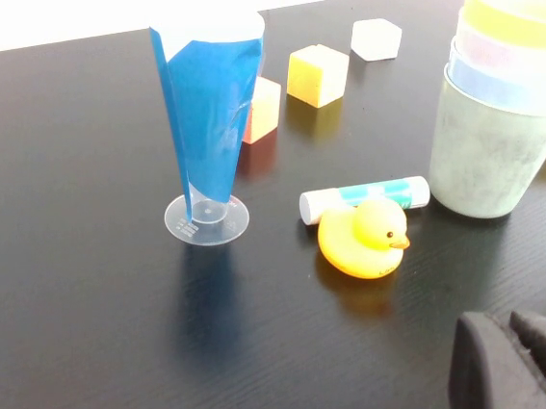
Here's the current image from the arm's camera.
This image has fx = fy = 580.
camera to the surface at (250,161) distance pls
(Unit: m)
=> 0.412m.
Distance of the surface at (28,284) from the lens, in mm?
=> It's roughly 299mm from the lens.
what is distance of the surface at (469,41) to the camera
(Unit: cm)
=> 30.4cm or so.
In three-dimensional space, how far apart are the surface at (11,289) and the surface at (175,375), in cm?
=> That's roughly 10.0cm.
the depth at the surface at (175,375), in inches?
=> Depth: 10.3in.
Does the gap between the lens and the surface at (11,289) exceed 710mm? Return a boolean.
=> False
